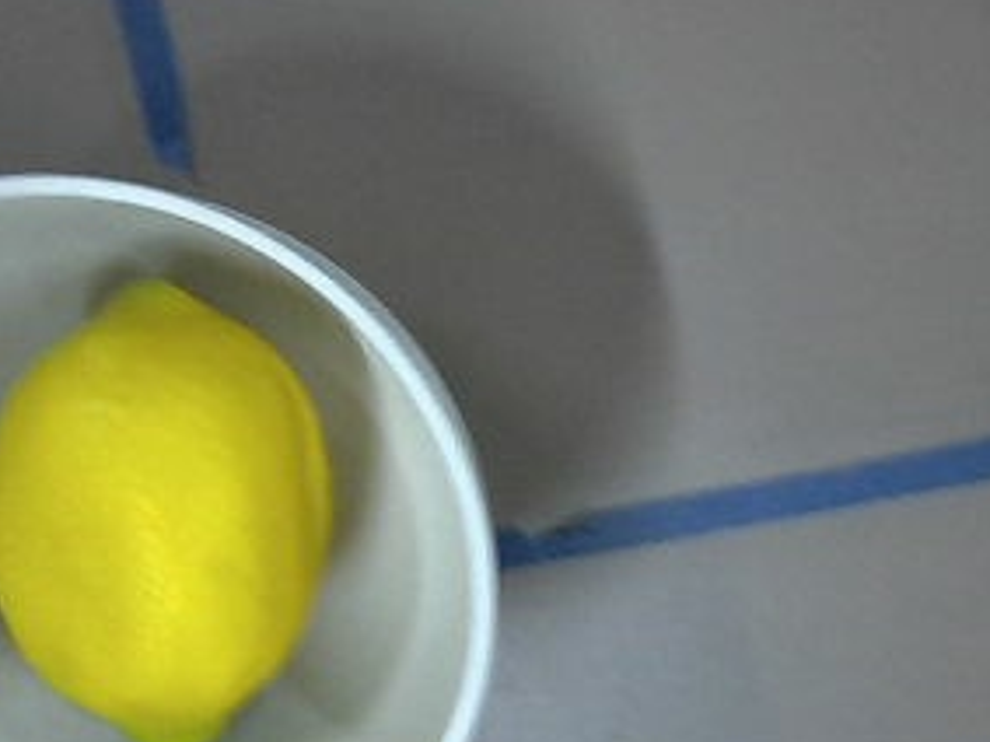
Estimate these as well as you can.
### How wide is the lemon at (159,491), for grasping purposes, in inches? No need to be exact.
roughly 3 inches

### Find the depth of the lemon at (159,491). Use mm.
roughly 308 millimetres

